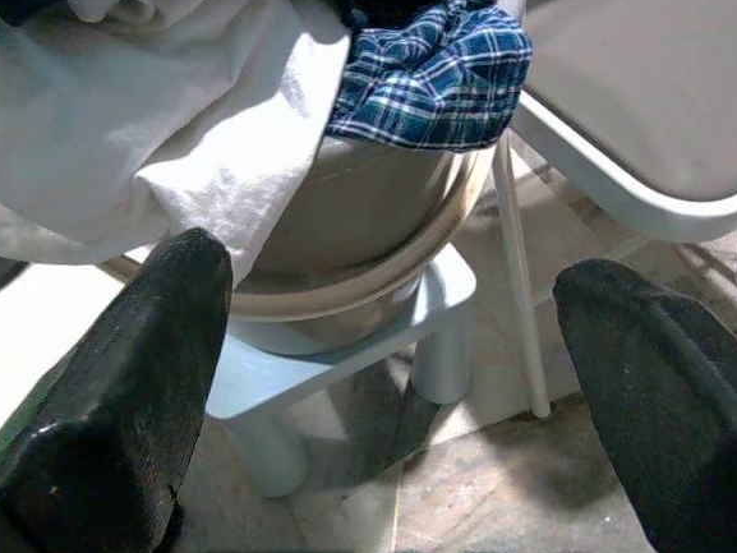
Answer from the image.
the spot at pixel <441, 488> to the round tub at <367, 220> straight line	53.5 cm
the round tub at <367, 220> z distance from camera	29.4 cm
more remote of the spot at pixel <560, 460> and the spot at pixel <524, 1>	The spot at pixel <560, 460>
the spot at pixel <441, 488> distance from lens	71.0 cm
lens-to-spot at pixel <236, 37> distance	20.2 cm
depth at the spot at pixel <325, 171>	21.2 cm
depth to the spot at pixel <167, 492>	7.2 cm
